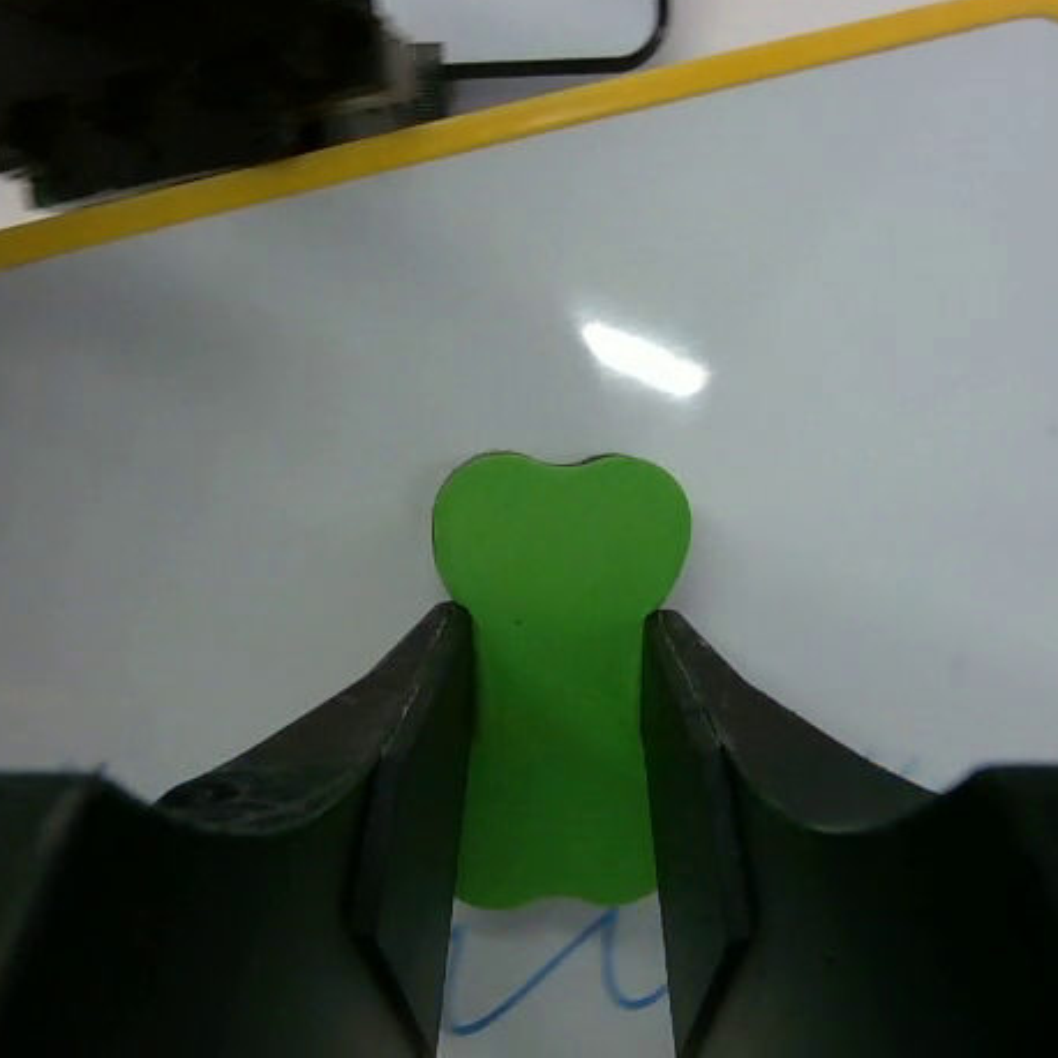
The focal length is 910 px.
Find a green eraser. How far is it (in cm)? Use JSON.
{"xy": [557, 546], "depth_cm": 13.9}
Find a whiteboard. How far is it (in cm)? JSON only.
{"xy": [865, 296], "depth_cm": 15.9}
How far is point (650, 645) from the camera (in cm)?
12.5
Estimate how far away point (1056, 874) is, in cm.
3.2
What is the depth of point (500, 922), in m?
0.165
